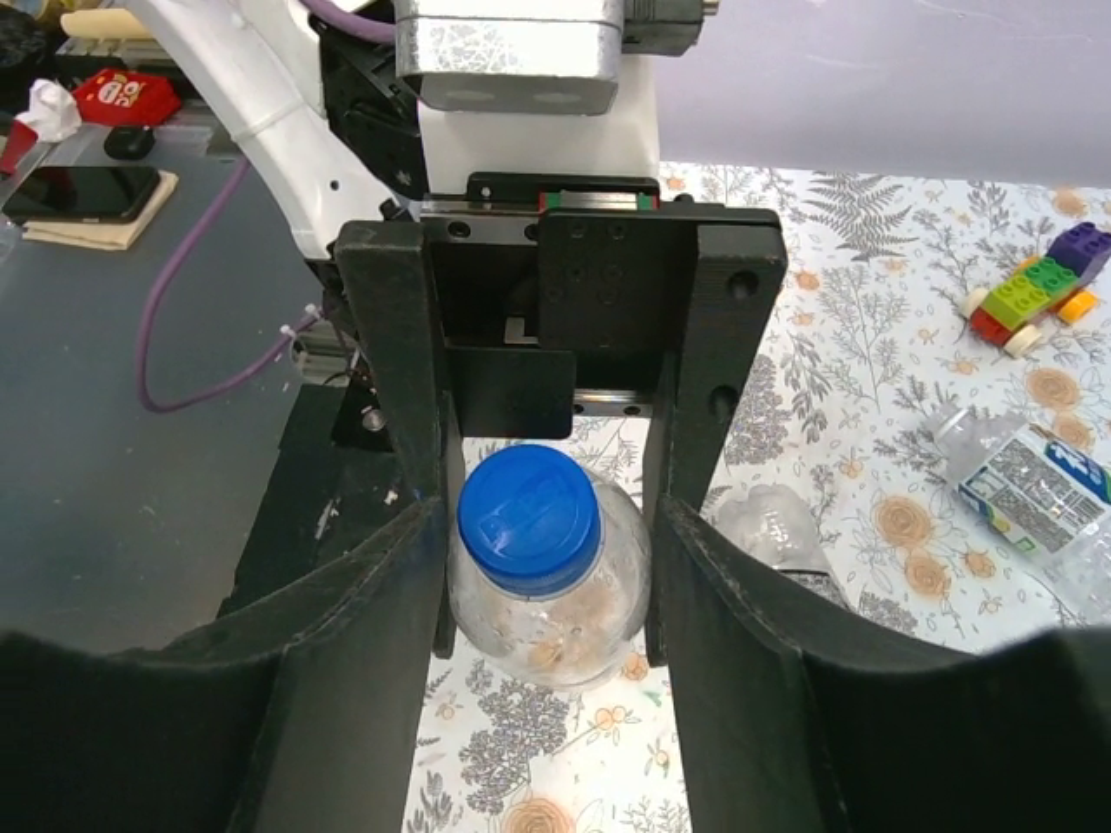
Question: Is the yellow block at (1082, 302) nearer the camera than the round blue plastic screw cap, or is it the reverse?
Answer: round blue plastic screw cap

Question: 0.52 inches: is the round blue plastic screw cap wider than that? Reply YES or NO.
Answer: YES

Question: From the camera, how far is the bottle at (549, 559)? Give it in inches. Number only.
Answer: 5.3

